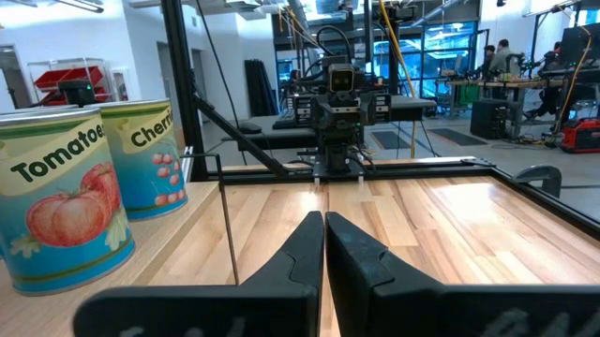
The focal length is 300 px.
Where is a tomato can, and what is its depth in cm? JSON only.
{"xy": [56, 202], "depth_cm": 16.6}
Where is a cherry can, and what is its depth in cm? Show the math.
Pixel: (141, 153)
Opposite edges: (134, 102), (160, 214)
Size in pixels = sqrt((160 - 134)**2 + (214 - 102)**2) = 115 px
Actual size ~ 9.7 cm
Depth = focal length * actual size / size in pixels = 300 * 9.7 / 115 = 25.3 cm
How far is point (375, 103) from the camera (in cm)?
56.0
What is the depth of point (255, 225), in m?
0.563
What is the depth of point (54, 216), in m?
0.167
